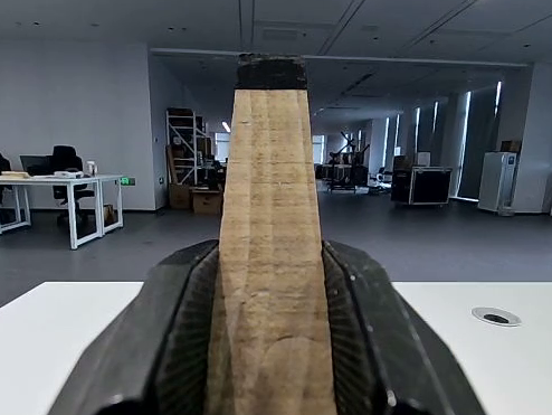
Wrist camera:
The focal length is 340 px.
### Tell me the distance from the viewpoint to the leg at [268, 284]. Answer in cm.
8.8 cm

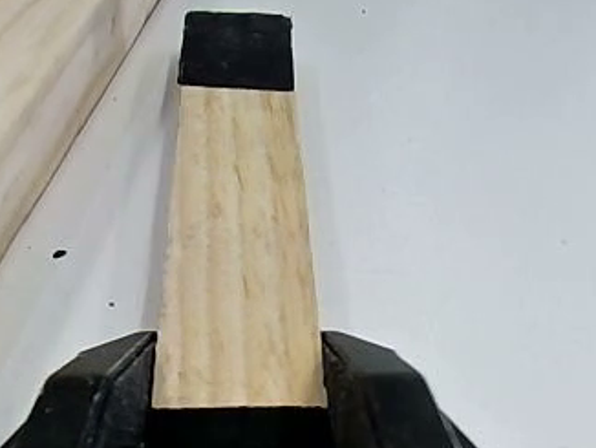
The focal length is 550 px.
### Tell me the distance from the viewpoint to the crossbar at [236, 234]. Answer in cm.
10.4 cm

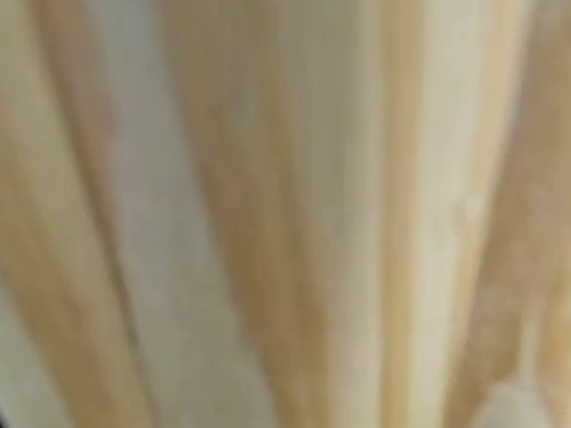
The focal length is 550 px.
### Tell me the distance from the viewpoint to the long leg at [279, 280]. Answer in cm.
4.5 cm

